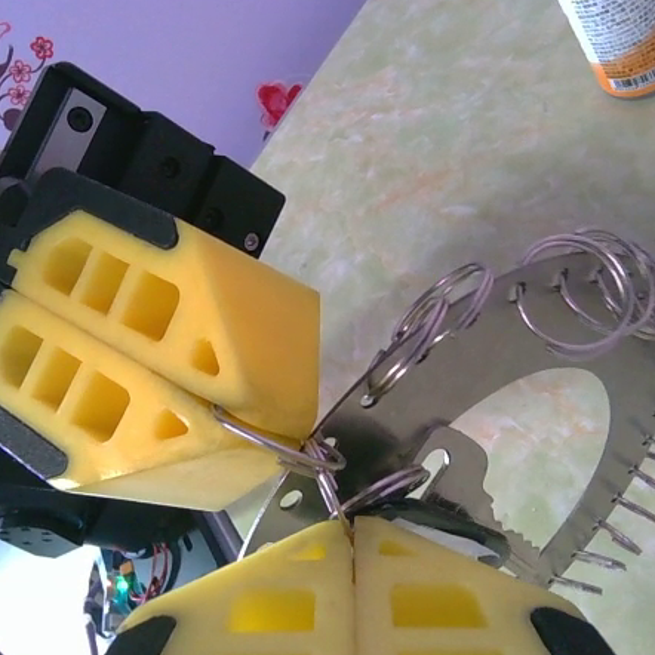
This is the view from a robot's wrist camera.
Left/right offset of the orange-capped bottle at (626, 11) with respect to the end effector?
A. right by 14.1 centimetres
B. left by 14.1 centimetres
A. right by 14.1 centimetres

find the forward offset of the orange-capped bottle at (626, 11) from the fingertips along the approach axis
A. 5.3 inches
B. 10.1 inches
B. 10.1 inches

